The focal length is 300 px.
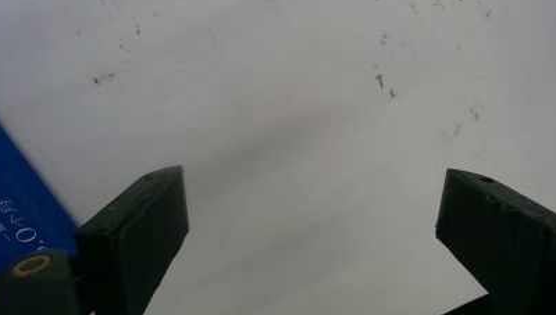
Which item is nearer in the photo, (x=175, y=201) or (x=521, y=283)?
(x=521, y=283)

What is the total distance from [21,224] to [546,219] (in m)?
0.181

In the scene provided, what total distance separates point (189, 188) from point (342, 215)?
8.9 cm

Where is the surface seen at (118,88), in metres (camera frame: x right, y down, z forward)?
(-0.079, -0.035, 0.151)

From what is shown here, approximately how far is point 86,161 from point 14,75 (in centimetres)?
5.1

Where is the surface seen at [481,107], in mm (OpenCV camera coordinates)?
(117, -29, 171)

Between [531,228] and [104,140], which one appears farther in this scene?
[104,140]

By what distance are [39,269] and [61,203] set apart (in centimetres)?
12.3

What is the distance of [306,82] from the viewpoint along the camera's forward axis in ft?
0.520

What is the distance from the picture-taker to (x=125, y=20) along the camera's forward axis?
5.69 inches

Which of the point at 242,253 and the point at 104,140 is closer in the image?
the point at 104,140

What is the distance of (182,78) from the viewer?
6.01 inches

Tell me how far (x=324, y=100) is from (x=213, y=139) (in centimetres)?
6.3

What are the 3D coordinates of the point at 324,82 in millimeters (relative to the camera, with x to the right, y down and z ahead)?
(25, -40, 159)

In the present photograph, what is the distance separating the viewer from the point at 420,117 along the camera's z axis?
169mm

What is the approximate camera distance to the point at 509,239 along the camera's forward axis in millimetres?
68

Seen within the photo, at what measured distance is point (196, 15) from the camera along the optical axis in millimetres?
147

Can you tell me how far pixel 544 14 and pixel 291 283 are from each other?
20.8cm

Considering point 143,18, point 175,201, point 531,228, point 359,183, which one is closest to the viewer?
point 531,228

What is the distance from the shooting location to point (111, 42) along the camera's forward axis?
5.75 inches

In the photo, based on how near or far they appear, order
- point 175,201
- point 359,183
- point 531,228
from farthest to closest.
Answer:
point 359,183 → point 175,201 → point 531,228

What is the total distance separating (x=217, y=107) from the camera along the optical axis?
157 millimetres

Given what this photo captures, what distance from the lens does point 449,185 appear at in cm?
8.8
